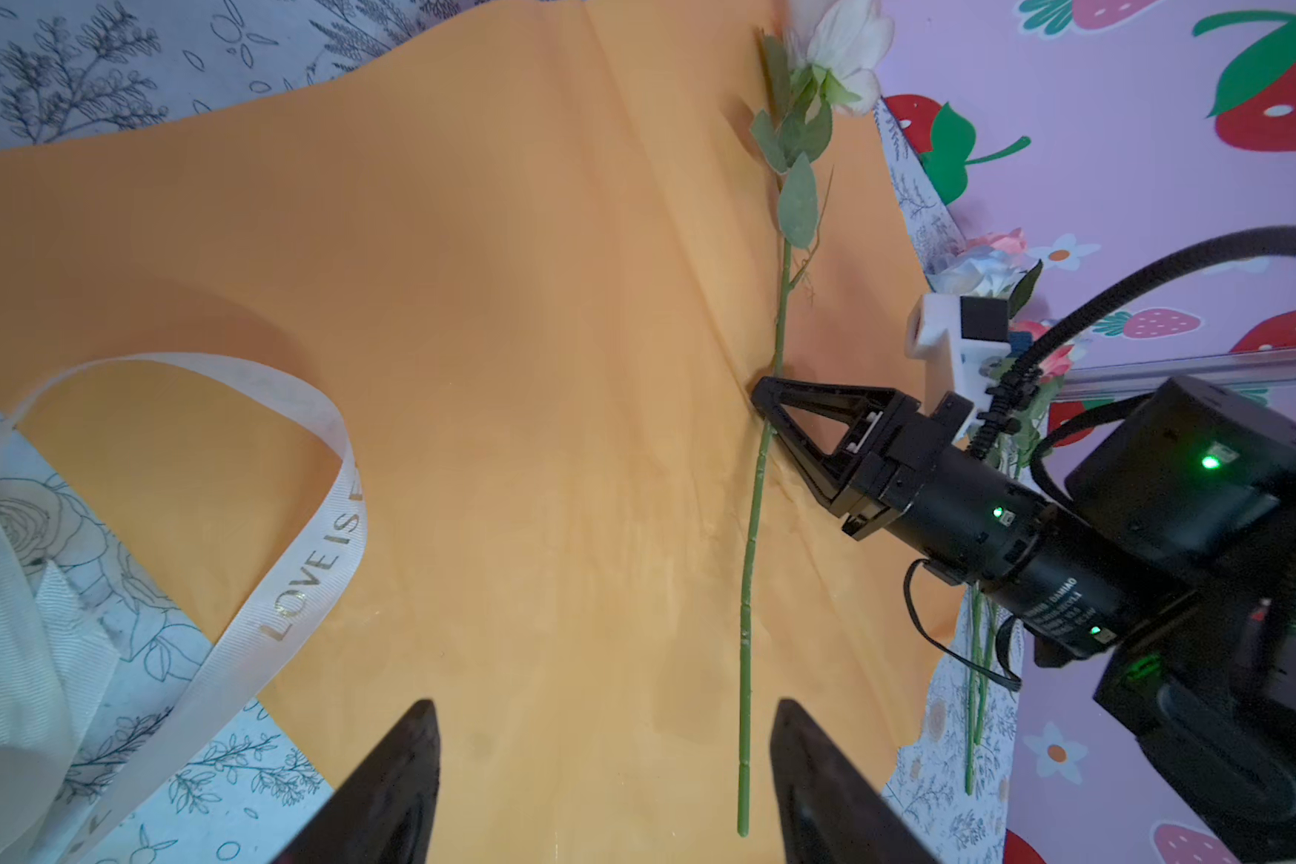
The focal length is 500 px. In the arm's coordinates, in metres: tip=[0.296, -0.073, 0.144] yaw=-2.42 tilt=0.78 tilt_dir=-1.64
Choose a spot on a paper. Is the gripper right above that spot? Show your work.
Paper: at (473, 231)
Going straight down, the gripper lands at: (412, 587)
Error right in the picture ≈ 0.021 m
Error up in the picture ≈ 0.142 m
Picture right, in the arm's axes = (cos(yaw), sin(yaw)) = (cos(-2.42), sin(-2.42)) = (-0.751, -0.661)
Picture up, in the arm's axes = (-sin(yaw), cos(yaw)) = (0.661, -0.751)
Move = error right · picture right + error up · picture up = 0.021 · (-0.751, -0.661) + 0.142 · (0.661, -0.751) = (0.078, -0.121) m
Target = tip + move = (0.296, -0.073) + (0.078, -0.121) = (0.374, -0.194) m
Length of the move = √(0.078² + (-0.121)²) = 0.144 m
Lined up (within 0.02 m)? 0.144 ≥ 0.02, so no
